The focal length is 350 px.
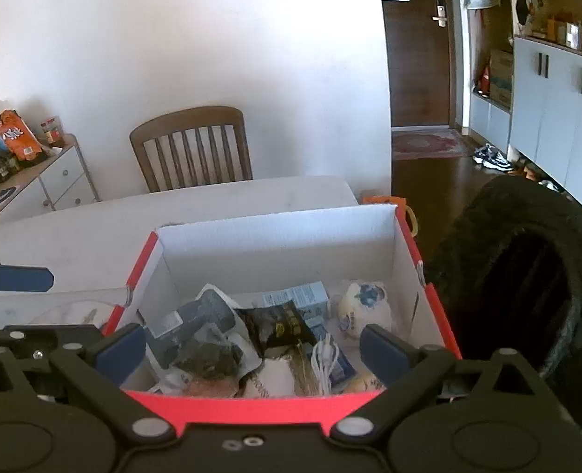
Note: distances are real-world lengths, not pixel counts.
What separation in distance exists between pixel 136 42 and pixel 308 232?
1126 millimetres

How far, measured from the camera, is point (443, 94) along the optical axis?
2.717 m

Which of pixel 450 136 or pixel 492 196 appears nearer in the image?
pixel 492 196

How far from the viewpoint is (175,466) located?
43 mm

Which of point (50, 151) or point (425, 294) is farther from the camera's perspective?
point (50, 151)

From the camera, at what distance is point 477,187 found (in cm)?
205.0

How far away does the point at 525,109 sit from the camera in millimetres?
1808

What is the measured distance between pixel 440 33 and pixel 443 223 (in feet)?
5.931

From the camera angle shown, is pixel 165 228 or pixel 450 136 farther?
pixel 450 136

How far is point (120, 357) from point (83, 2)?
1.419m

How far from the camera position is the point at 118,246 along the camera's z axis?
22.05 inches

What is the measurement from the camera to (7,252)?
60.4 centimetres

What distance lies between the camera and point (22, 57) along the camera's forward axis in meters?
0.976

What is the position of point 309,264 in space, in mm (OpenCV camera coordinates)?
(22, 32, 404)

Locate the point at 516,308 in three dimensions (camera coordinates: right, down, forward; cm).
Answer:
(44.5, 13.4, 56.2)

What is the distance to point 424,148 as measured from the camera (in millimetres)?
2534

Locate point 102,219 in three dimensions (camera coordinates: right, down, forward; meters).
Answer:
(-0.390, -0.037, 0.647)

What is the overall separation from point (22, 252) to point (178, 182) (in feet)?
2.653

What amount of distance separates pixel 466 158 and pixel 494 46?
0.977m

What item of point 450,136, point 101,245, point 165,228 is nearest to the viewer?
point 165,228

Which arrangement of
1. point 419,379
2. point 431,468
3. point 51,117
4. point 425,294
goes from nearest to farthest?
point 431,468
point 419,379
point 425,294
point 51,117

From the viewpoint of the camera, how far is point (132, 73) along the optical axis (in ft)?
3.632

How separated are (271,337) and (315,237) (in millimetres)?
128
